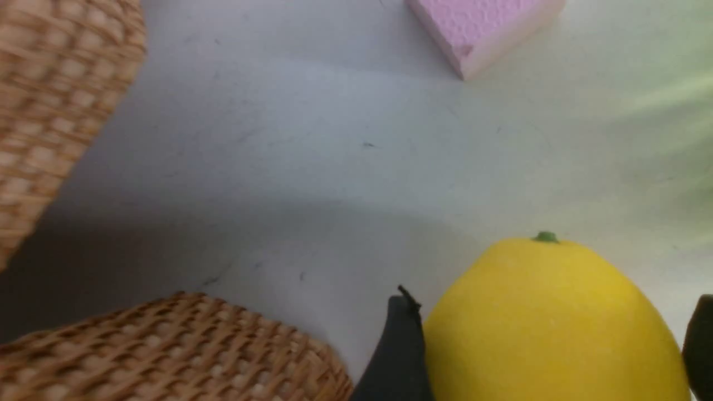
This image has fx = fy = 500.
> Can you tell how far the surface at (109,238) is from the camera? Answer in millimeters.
187 millimeters
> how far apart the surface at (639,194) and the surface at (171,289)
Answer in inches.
6.2 inches
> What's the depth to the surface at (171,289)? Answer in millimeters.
181 millimeters
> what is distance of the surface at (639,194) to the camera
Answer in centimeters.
14.9 centimeters
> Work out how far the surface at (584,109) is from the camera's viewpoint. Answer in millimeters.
152 millimeters
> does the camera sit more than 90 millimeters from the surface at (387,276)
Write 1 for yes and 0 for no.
1
